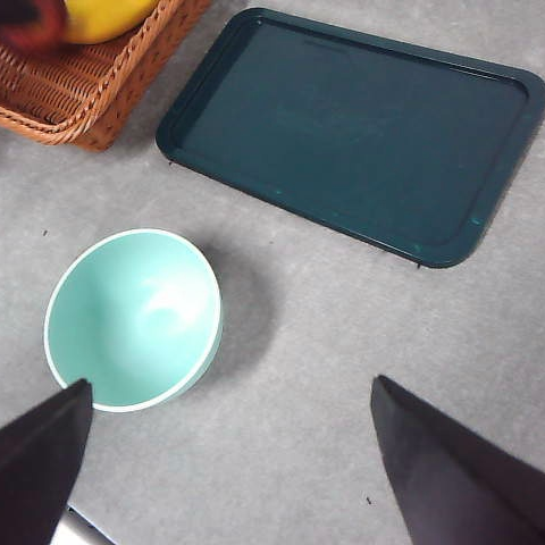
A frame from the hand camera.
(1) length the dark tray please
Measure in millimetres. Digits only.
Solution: 268
